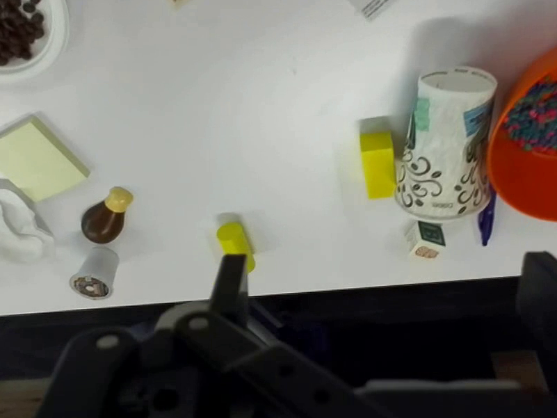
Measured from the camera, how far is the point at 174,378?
4.46 inches

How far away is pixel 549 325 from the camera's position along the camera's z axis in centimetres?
14.2

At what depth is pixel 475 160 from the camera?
41.8cm

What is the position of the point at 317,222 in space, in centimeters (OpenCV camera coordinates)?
(4.5, 1.6, 58.0)

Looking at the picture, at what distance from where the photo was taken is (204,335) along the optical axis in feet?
0.36

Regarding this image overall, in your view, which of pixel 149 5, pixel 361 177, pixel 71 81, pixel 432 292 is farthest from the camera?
pixel 432 292

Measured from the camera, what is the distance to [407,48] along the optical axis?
0.42 m

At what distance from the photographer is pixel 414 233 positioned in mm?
551

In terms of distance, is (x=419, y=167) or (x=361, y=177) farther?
(x=361, y=177)

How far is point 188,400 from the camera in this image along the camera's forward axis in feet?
0.38

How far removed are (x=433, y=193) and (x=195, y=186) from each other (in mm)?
248

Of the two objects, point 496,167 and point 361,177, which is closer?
point 496,167

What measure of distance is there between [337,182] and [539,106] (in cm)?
20.0

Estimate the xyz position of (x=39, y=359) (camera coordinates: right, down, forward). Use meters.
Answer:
(-0.974, 0.613, 2.116)

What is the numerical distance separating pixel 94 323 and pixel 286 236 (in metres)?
1.52

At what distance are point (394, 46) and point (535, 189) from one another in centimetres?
18.1

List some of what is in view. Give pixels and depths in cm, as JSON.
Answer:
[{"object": "cup", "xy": [445, 151], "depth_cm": 40.7}, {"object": "yellow block", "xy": [377, 167], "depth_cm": 47.6}, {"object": "counter", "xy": [259, 124], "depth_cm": 48.4}]

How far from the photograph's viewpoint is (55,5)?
40.5 cm
